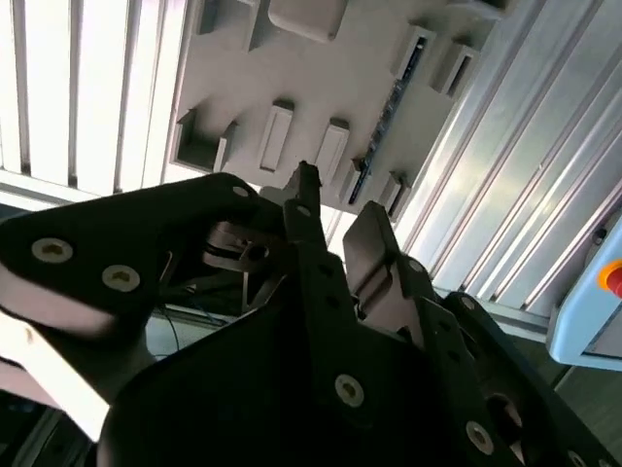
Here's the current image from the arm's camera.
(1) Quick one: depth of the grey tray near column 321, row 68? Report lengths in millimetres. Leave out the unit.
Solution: 290
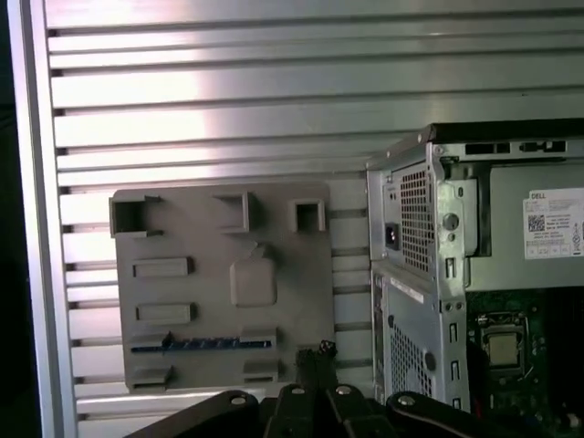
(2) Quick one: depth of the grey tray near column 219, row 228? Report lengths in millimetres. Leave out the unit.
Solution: 363
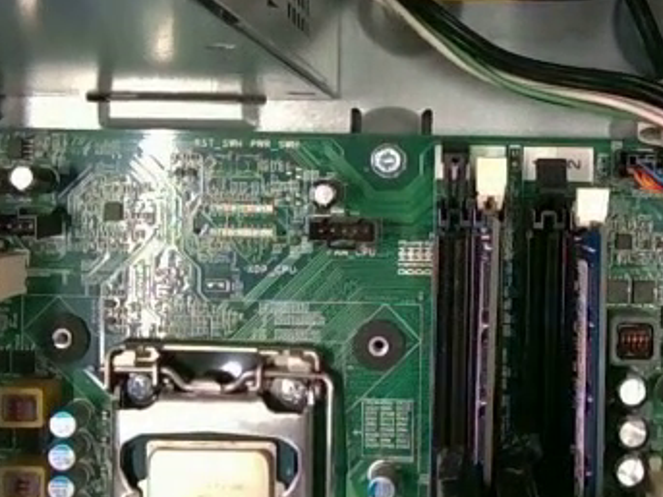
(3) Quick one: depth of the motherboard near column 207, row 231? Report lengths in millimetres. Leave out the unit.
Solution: 186
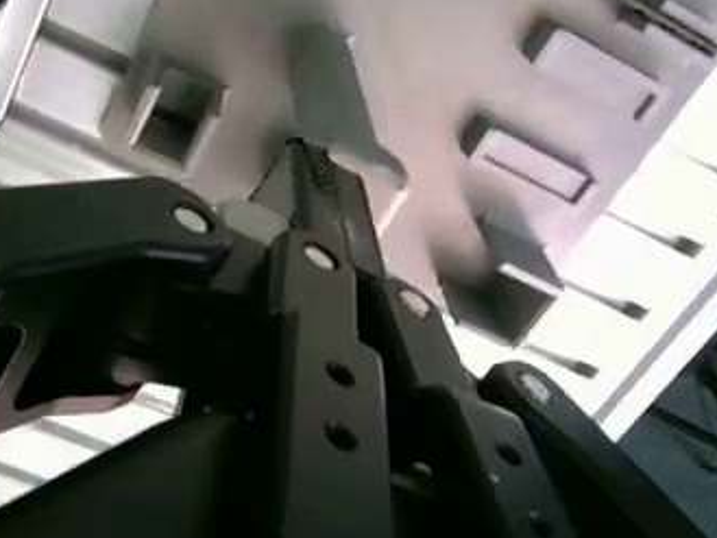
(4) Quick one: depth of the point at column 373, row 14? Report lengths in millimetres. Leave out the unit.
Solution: 349
